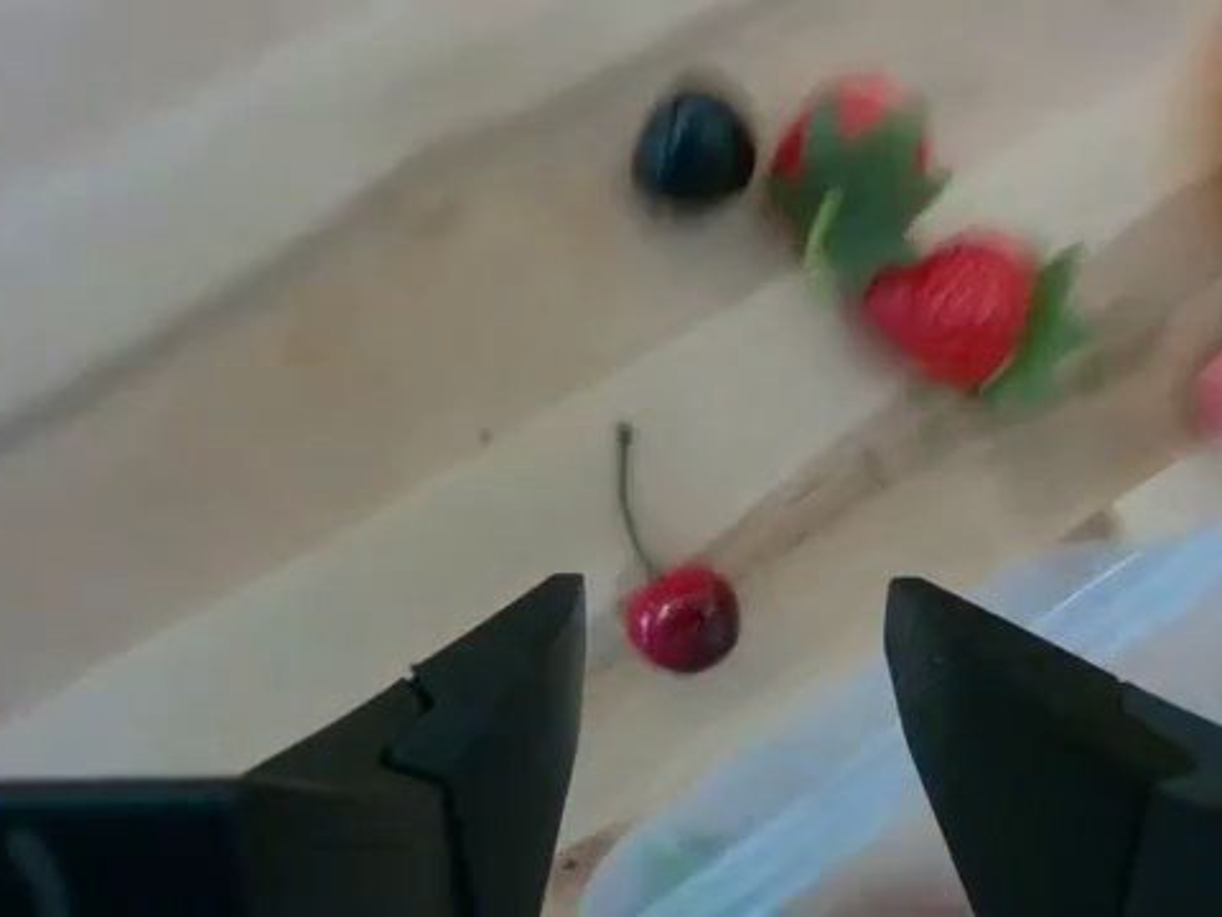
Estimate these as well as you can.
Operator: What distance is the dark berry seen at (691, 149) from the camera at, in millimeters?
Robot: about 172 mm
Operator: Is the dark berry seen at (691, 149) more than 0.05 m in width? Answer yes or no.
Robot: no
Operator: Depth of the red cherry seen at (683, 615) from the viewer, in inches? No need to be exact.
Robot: about 7 in
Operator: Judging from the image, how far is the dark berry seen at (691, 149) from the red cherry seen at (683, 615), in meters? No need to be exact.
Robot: about 0.10 m
